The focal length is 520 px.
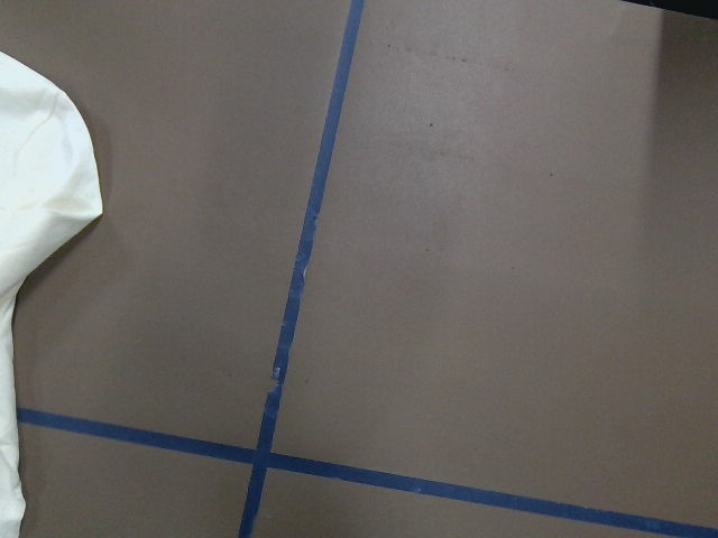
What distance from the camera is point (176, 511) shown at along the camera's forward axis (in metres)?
0.35

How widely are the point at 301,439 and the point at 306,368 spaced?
0.05 m

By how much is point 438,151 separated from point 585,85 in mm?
131

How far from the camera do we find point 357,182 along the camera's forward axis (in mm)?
392

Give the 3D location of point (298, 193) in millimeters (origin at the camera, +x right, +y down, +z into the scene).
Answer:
(-46, -56, 389)

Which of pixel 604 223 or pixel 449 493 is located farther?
pixel 604 223

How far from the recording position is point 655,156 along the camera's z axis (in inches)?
15.91

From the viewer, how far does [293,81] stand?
1.318ft

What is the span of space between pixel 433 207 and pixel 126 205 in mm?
229

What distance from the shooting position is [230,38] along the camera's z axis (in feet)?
1.33

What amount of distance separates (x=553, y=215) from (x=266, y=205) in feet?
0.71

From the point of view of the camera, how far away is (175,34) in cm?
40.4

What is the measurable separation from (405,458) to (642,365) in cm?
18.7

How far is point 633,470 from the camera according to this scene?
371 millimetres

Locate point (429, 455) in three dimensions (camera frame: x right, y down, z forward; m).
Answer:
(0.048, 0.133, 0.366)

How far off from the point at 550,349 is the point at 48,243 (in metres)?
0.36

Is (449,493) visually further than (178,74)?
No

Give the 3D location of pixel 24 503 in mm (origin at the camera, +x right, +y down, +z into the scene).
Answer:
(-227, 160, 348)

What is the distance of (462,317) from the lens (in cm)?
38.1

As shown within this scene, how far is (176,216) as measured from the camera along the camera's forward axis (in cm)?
38.4

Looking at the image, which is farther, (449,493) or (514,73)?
(514,73)
